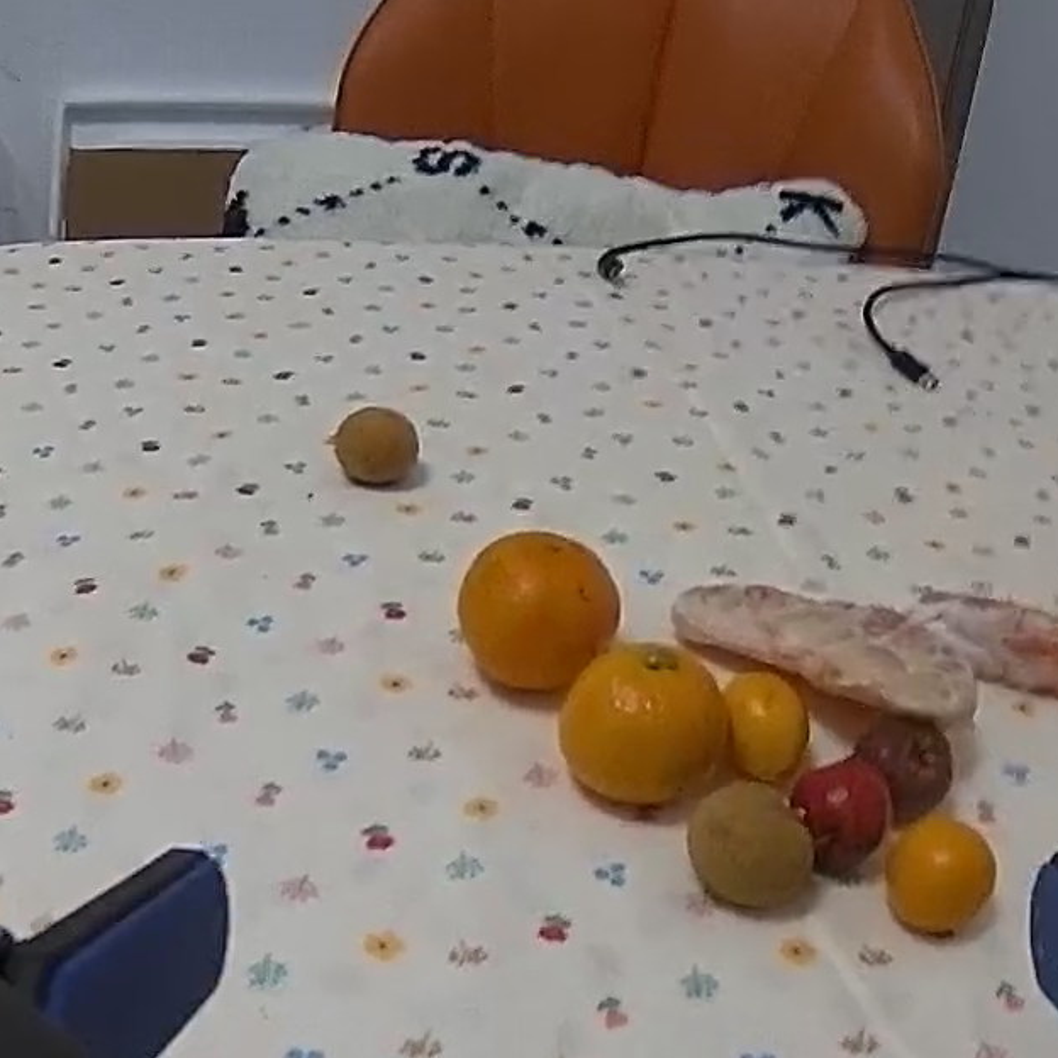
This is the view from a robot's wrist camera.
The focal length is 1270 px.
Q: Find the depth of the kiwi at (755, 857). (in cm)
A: 26.7 centimetres
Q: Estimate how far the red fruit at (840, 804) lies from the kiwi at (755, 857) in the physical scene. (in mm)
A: 26 millimetres
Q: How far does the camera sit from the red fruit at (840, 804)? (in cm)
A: 28.1 centimetres
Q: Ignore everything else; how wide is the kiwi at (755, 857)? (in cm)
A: 2.8 centimetres
